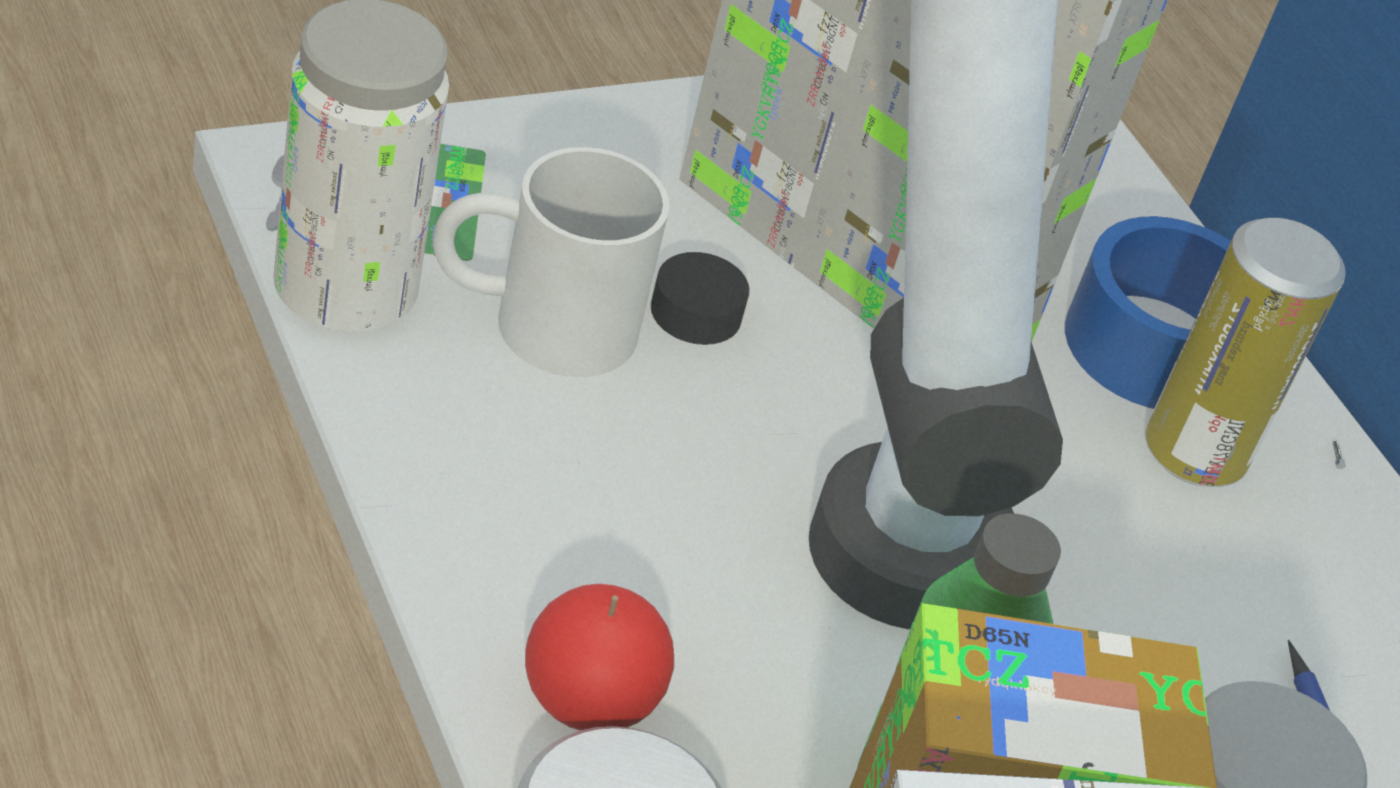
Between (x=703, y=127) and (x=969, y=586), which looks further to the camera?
(x=703, y=127)

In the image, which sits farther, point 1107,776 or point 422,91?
point 422,91

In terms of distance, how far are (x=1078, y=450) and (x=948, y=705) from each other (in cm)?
36.0

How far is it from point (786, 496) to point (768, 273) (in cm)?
15.3

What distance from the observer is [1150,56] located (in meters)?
2.519

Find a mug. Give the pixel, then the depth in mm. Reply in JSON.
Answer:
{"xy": [561, 273], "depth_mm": 1094}

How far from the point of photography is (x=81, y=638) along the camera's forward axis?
1730mm

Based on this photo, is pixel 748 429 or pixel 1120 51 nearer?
pixel 1120 51

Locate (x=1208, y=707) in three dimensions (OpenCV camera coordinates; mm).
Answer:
(190, 117, 897)

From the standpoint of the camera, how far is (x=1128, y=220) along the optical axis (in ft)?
4.020

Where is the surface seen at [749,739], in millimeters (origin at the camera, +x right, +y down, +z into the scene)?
(21, 144, 1005)

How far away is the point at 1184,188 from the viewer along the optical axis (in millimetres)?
2366

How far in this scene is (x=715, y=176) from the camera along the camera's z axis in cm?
123.4

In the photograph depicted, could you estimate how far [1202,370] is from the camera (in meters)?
1.122

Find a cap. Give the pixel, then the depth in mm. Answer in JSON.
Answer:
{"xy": [699, 298], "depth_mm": 1164}

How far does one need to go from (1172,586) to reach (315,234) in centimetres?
42.5

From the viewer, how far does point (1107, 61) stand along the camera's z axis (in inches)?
41.33

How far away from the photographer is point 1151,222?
122.8 cm

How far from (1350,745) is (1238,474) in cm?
28.1
